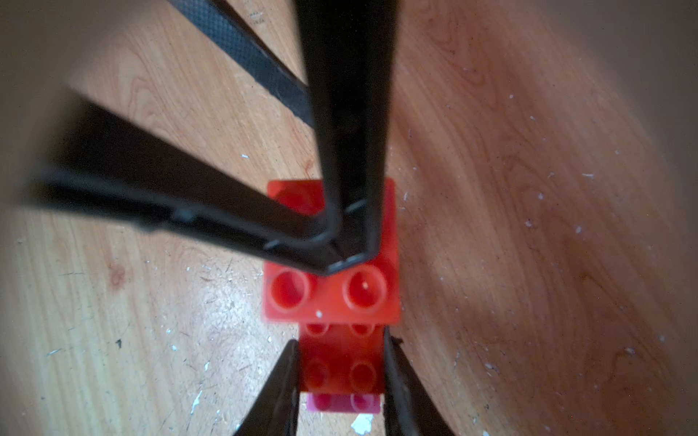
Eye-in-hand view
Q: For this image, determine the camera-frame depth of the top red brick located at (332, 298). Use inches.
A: 2.9 inches
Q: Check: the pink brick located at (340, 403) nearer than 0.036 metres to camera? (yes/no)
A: no
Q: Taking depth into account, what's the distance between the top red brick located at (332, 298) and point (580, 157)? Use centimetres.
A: 18.1 centimetres
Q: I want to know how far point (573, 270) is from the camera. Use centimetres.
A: 14.3 centimetres
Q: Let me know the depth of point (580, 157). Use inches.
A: 6.0 inches
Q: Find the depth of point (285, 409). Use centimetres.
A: 6.8 centimetres
